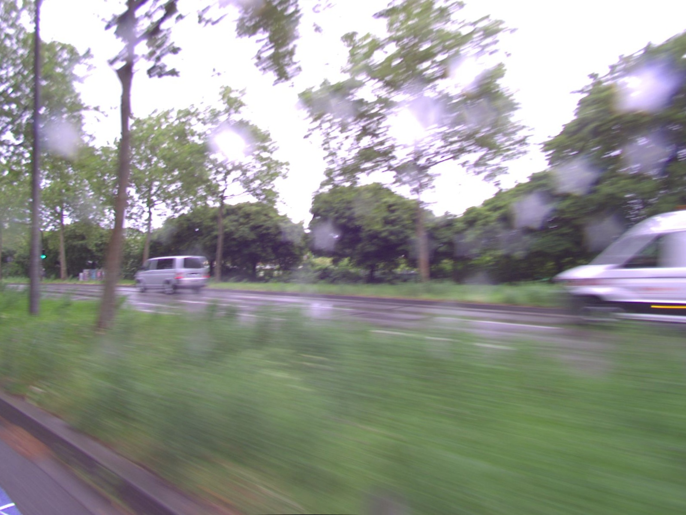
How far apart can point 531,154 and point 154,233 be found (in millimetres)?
30166

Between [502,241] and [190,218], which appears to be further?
[190,218]

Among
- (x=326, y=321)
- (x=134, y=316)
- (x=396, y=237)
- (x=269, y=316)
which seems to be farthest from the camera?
(x=326, y=321)

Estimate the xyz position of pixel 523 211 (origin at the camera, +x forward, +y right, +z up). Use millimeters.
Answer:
(22425, 9085, 2276)

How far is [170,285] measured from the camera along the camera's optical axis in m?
21.1

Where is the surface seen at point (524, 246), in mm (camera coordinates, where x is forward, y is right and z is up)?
(22768, 9260, 524)

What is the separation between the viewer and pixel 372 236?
85.9 feet

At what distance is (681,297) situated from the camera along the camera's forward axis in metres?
9.02

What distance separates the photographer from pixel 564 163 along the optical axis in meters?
26.4

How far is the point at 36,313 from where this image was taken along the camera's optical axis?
373 inches

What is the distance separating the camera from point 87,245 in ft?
144

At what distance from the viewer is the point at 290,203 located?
91.6 ft

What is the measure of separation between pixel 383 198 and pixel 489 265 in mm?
8212

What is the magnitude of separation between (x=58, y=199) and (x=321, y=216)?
75.5 ft

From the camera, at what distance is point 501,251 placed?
22964 mm

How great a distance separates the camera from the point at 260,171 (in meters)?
23.3

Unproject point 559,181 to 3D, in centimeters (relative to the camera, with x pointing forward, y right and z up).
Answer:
(2149, 1040, 356)

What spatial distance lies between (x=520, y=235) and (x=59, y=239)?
42.6 metres

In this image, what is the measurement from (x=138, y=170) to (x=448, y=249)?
21.6m

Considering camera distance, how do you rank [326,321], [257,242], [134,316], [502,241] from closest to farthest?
[134,316]
[502,241]
[326,321]
[257,242]

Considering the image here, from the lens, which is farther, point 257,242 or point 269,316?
point 257,242

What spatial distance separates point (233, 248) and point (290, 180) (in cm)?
844

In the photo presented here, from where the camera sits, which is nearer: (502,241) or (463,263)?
(502,241)
